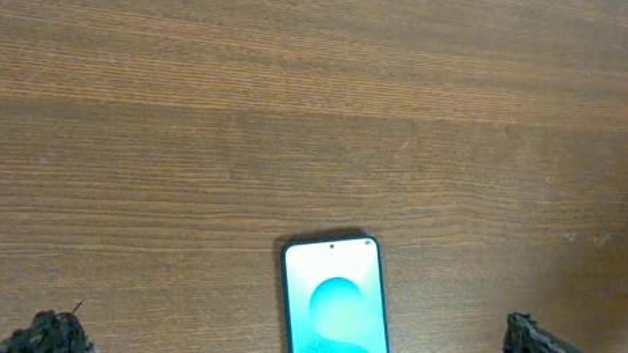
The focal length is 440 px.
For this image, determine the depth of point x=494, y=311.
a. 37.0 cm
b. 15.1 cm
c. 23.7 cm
a.

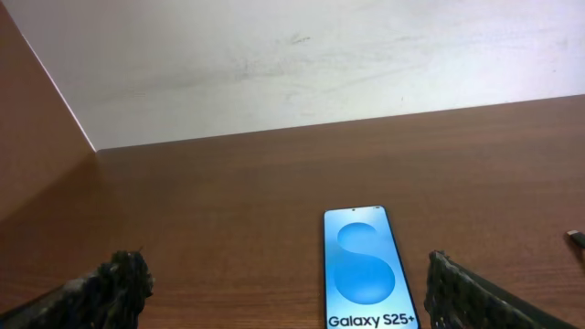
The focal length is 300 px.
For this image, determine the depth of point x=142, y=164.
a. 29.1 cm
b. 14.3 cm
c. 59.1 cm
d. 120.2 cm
c.

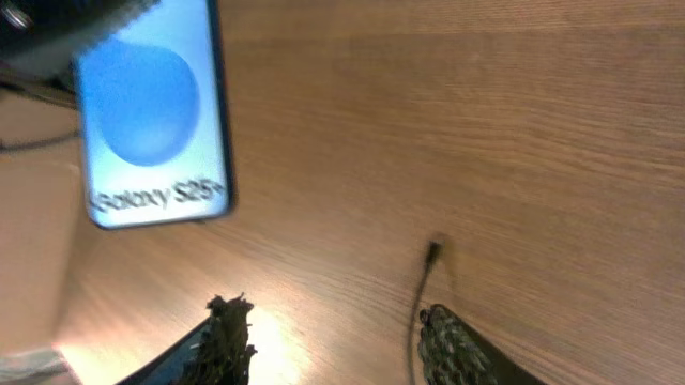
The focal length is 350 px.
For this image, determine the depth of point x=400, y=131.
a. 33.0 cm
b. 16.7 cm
a.

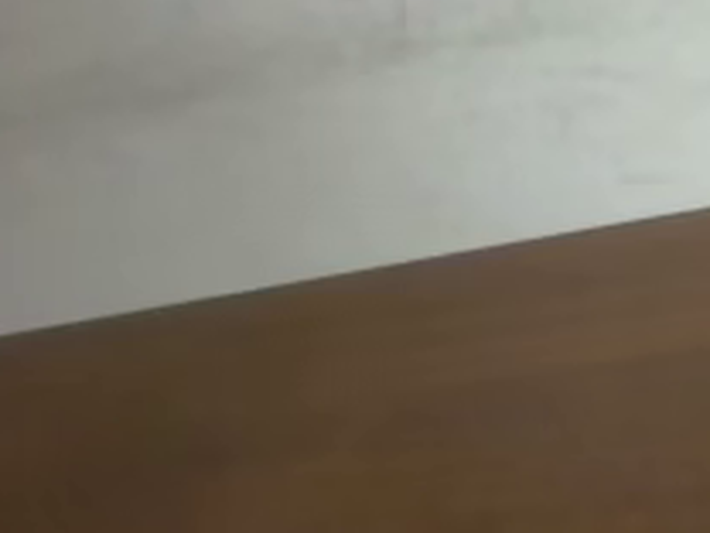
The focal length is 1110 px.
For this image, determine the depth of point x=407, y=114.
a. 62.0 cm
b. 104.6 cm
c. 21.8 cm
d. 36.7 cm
a.

